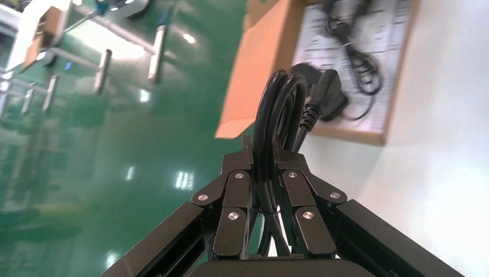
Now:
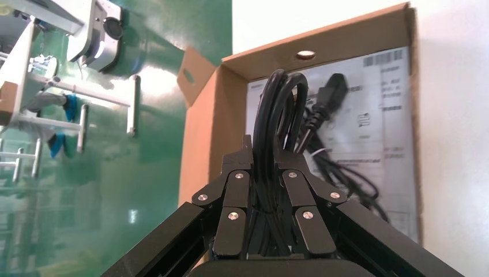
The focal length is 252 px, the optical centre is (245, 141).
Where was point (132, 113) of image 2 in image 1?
[156, 61]
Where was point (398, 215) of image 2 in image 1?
[389, 80]
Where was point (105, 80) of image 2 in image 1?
[131, 27]
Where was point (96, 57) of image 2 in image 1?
[126, 3]
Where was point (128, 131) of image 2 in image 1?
[150, 77]
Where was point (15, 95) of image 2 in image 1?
[58, 20]
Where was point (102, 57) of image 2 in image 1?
[133, 4]
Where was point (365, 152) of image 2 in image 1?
[377, 47]
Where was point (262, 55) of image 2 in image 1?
out of view
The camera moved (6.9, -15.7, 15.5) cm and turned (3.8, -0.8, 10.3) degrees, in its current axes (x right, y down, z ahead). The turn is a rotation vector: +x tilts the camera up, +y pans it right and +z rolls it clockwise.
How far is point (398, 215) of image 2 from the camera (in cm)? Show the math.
Match in image 1: (389, 80)
Lens distortion: small
With the camera's turn undone = (389, 80) rotated by (-3.8, 0.8, -10.3) degrees = (380, 72)
Shift in y = 72 − 215 = -143 px
Pixels from centre = 72 − 141 = -69 px
Depth = (focal length × move down − pixels from centre × move ahead) ÷ shift = (252 × (-15.7) − (-69) × 15.5) ÷ (-143) = (-3956.4 − (-1069.5)) ÷ (-143) = -2886.9 ÷ (-143) = 20.2 cm
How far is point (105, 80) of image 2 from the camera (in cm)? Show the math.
Match in image 1: (131, 27)
Lens distortion: small
With the camera's turn undone = (131, 27) rotated by (-3.8, 0.8, -10.3) degrees = (121, 68)
Shift in x = 121 − 105 = 16 px
Pixels from centre = 121 − 245 = -124 px
Depth = (focal length × move right − pixels from centre × move ahead) ÷ shift = (252 × 6.9 − (-124) × 15.5) ÷ 16 = (1738.8 − (-1922)) ÷ 16 = 3660.8 ÷ 16 = 228.8 cm
